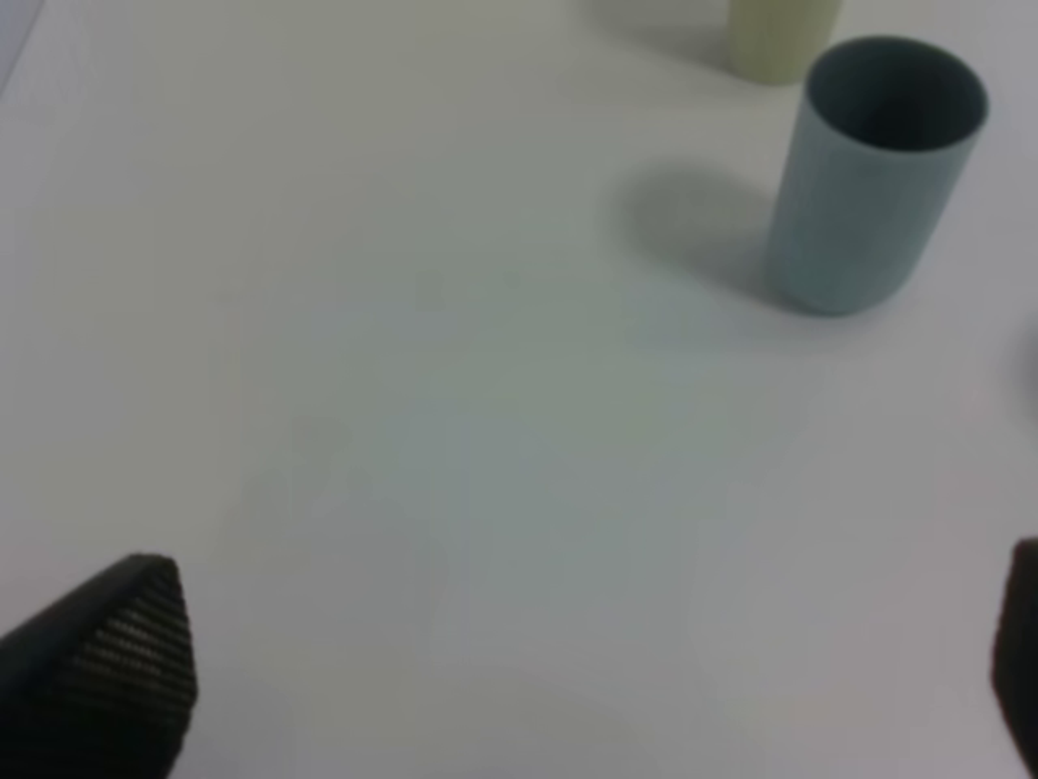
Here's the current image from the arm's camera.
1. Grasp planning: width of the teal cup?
6.5 cm
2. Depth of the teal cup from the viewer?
43.0 cm
